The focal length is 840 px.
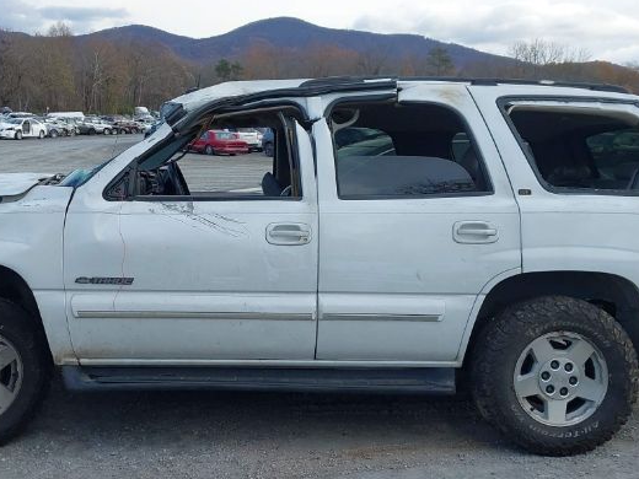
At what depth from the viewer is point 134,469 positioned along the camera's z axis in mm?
4243

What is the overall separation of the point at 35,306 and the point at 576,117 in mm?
3309

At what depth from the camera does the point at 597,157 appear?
548 centimetres

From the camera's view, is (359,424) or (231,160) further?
(231,160)

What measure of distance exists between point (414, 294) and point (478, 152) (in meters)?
0.86

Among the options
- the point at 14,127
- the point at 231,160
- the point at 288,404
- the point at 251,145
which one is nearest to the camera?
the point at 288,404

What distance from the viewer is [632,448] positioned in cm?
472

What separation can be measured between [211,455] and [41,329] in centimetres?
115

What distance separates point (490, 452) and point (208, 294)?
1.75 m

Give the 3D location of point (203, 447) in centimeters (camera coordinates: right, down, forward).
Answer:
(-63, 114, 456)

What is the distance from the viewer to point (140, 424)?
4.88 meters

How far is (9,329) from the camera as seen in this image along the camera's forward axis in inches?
170

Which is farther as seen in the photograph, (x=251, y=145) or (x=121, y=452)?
(x=251, y=145)

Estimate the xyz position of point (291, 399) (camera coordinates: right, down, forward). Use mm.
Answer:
(-177, 1016, 5332)

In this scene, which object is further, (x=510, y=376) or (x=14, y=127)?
(x=14, y=127)

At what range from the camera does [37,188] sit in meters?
4.50

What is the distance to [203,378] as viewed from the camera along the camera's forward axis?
4385mm

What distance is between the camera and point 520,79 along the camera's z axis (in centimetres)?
484

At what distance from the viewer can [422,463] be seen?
4.43 metres

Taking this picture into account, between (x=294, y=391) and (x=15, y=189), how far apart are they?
6.19ft

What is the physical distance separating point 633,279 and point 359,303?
4.75 feet

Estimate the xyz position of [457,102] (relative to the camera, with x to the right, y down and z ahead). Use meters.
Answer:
(0.75, -0.75, 4.65)

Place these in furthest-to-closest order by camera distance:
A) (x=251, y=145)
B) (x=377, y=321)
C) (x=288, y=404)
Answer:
1. (x=251, y=145)
2. (x=288, y=404)
3. (x=377, y=321)
